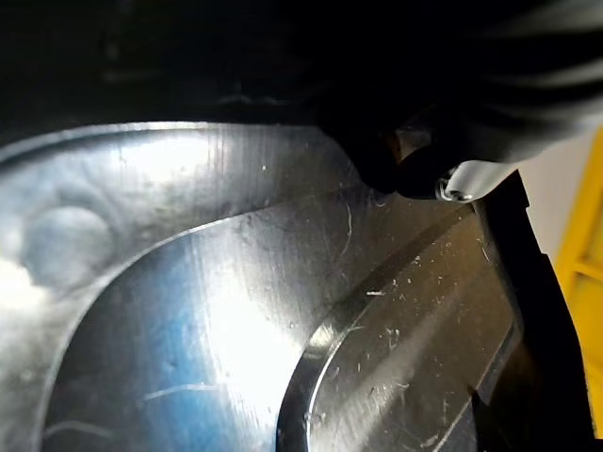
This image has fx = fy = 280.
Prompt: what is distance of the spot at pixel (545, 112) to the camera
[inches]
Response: 2.0

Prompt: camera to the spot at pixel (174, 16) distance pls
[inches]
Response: 1.9

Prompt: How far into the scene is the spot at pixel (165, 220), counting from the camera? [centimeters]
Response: 6.7

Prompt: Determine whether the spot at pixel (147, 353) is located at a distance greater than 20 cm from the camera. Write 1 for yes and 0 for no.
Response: 0

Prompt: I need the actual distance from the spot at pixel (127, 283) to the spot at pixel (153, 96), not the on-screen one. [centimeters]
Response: 4.1

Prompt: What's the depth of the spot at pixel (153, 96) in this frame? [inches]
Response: 2.4

